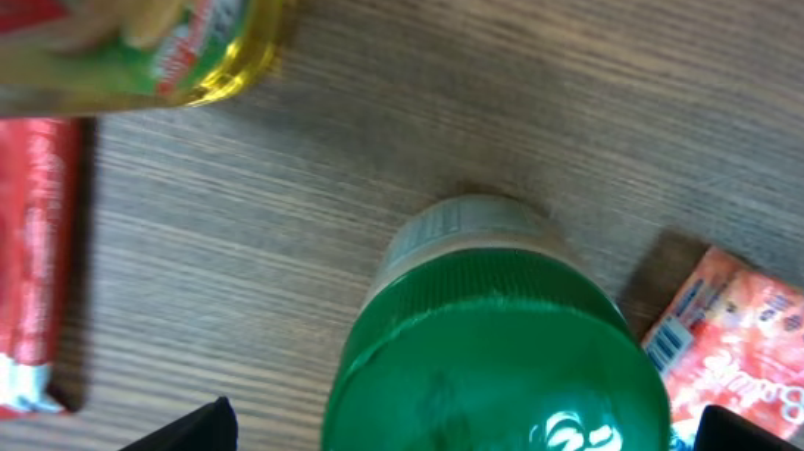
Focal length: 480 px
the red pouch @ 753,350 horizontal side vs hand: Right.
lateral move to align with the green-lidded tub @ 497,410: Right by 0.5 cm.
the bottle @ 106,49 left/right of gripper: Left.
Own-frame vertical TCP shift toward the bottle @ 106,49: Up.
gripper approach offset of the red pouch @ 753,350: 5.1 cm.
